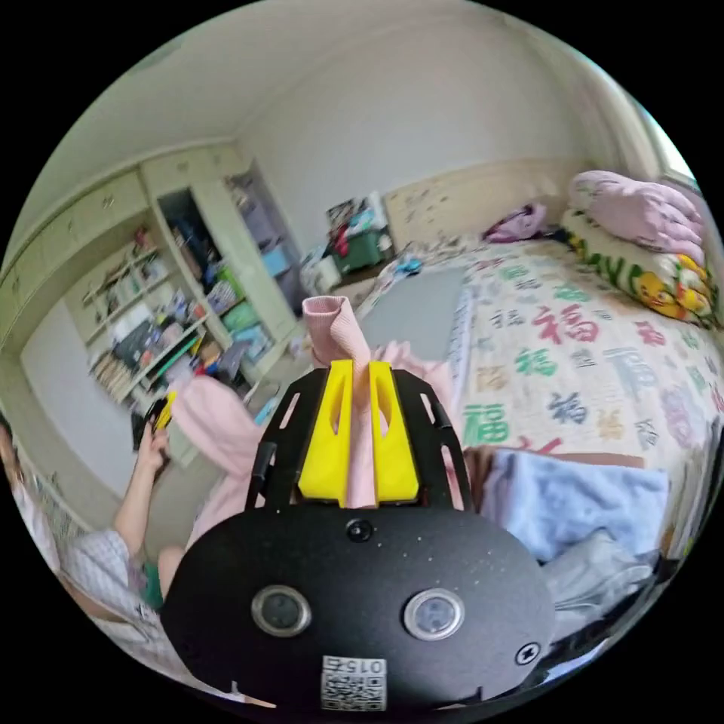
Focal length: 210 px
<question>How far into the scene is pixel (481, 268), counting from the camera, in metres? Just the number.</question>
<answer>1.455</answer>
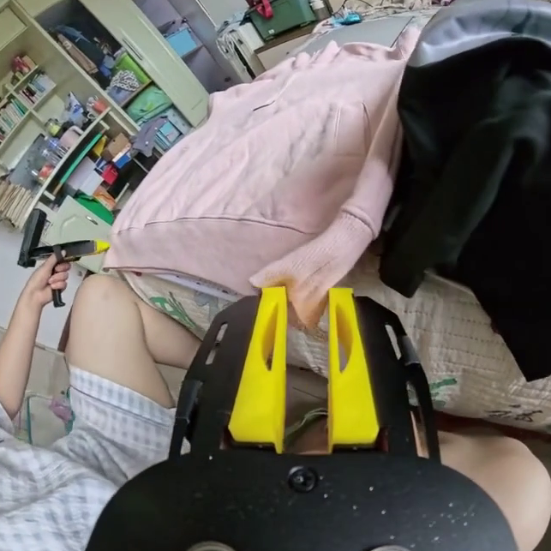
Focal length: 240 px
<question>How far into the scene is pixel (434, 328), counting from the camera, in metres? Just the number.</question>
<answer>0.279</answer>
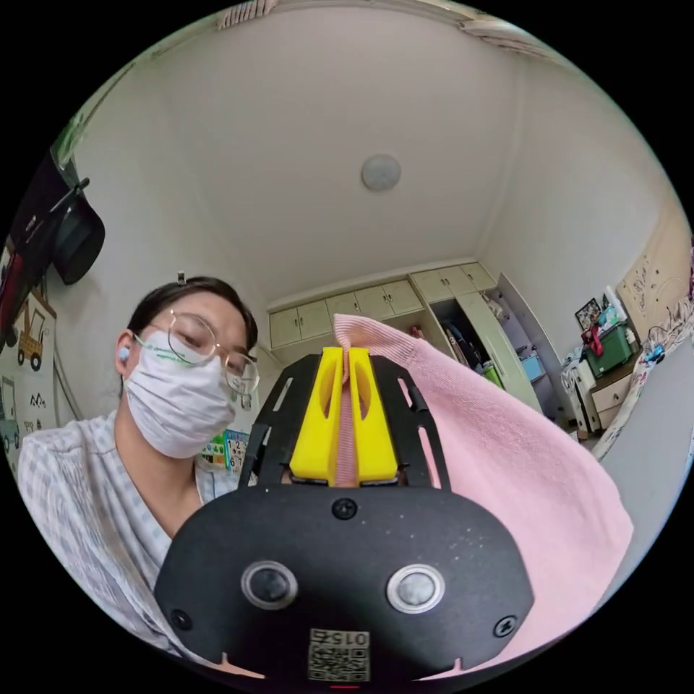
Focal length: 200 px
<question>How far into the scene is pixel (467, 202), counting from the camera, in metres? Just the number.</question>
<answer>2.817</answer>
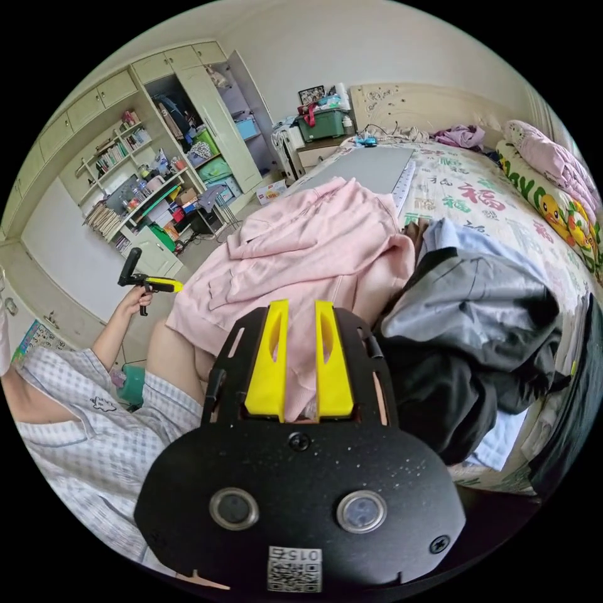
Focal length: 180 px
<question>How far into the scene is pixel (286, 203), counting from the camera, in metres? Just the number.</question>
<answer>0.828</answer>
